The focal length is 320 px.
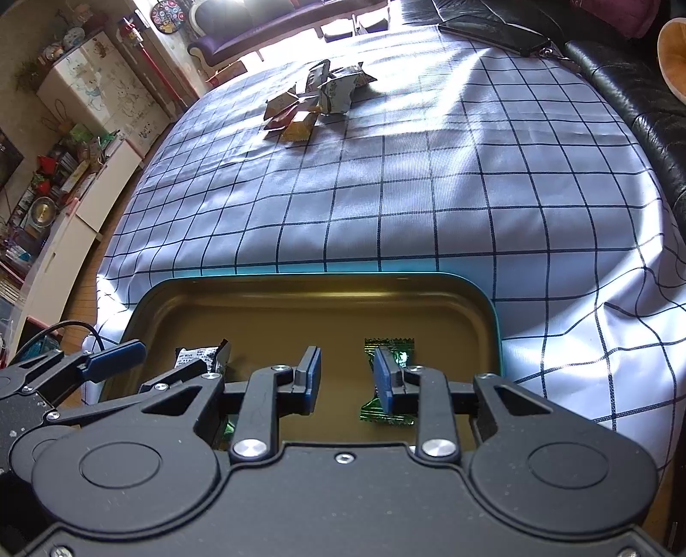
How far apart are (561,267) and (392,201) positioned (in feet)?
0.45

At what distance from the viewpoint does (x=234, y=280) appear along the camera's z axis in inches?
10.00

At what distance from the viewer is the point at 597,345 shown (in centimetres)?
13.5

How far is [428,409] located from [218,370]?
0.652 feet

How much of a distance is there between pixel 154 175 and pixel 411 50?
426mm

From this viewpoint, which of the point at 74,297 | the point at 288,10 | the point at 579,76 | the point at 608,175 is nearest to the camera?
the point at 608,175

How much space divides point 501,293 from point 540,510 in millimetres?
188

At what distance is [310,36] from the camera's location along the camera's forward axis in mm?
2365

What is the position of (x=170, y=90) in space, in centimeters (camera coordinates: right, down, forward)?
(-148.5, -158.5, 204.2)

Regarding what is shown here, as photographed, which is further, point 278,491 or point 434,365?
point 434,365

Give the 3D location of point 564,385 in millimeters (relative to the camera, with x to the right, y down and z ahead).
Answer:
(119, 59, 139)

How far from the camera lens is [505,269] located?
0.667 feet

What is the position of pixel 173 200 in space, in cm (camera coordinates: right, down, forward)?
(-22.3, -10.0, 35.9)

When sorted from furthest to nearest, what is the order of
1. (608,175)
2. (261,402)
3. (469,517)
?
(608,175), (261,402), (469,517)

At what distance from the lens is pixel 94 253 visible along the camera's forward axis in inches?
65.53

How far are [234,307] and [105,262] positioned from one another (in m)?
0.27

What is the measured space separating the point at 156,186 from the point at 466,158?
1.343ft

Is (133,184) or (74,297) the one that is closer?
(74,297)

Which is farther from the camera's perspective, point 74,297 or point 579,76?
point 74,297

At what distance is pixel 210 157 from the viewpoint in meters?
0.38

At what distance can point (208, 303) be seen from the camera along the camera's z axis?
0.27 m

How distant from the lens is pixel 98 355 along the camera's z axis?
157 millimetres

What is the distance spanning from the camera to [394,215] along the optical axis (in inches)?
9.28
